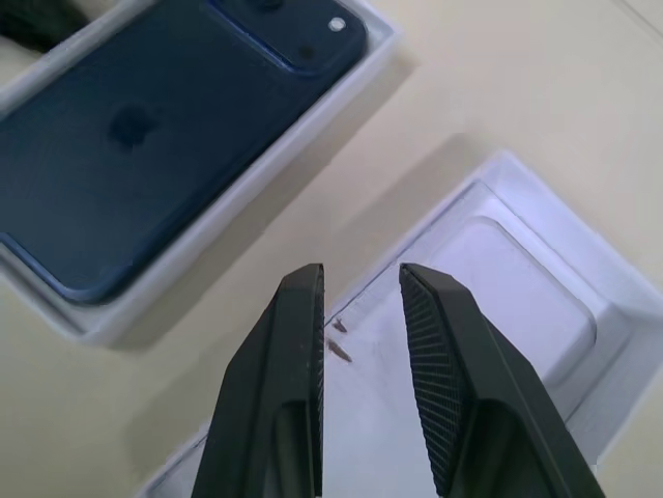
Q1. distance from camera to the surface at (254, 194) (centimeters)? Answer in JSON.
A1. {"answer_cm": 16.6}

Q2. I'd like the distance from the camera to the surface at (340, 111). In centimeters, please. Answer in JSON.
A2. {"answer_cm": 18.2}

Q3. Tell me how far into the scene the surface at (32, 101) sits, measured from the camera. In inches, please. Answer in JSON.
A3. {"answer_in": 5.8}

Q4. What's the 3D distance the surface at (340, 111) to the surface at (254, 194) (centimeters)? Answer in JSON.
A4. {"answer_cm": 5.5}

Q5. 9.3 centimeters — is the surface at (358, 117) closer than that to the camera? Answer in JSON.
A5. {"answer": false}

